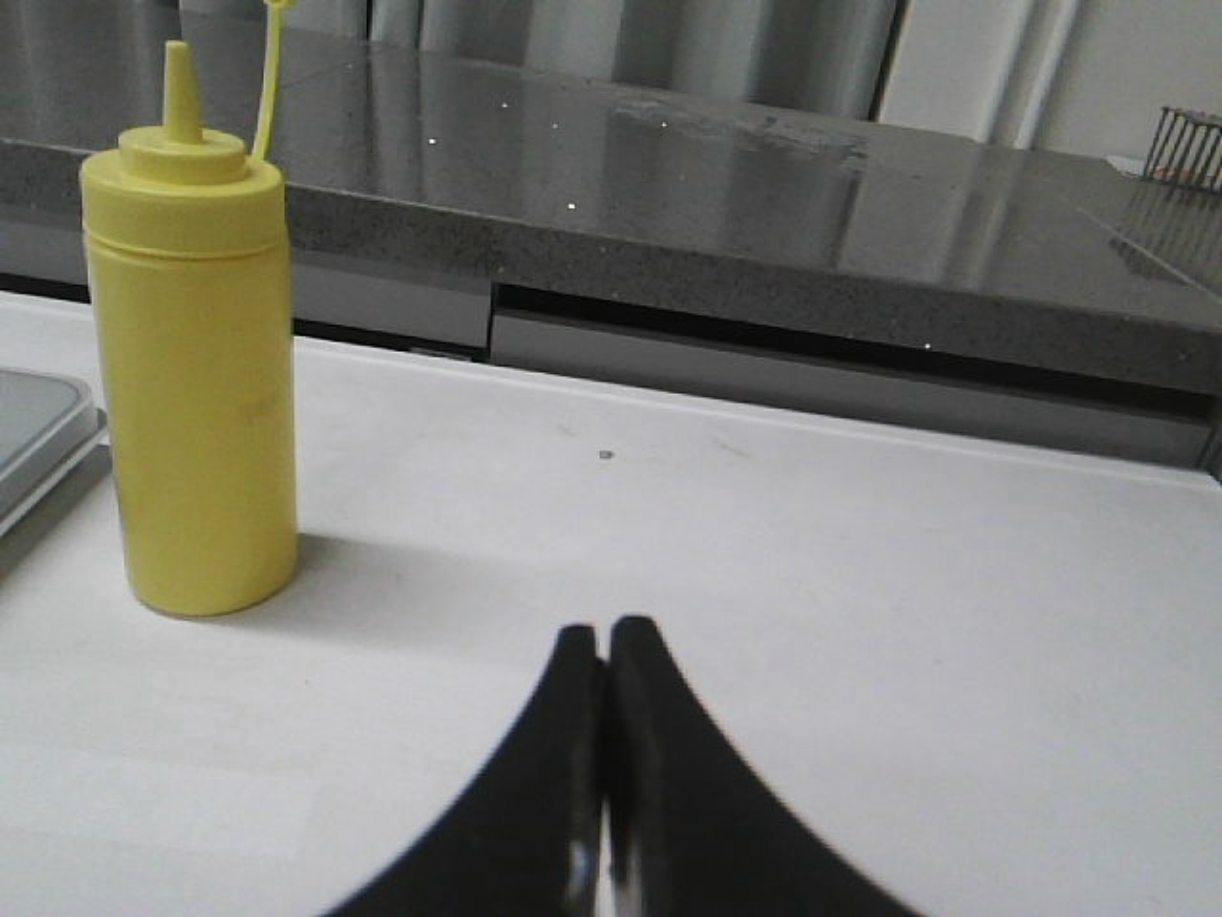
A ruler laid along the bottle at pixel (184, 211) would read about 197 mm.
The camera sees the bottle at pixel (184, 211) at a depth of 282 mm.
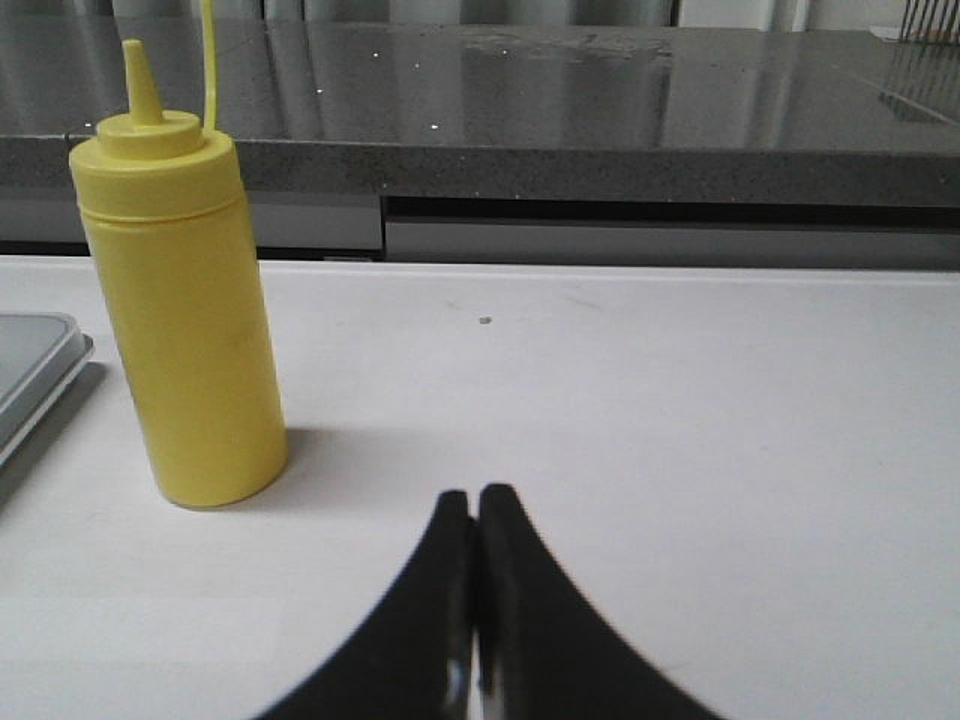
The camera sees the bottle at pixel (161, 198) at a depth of 271 mm.
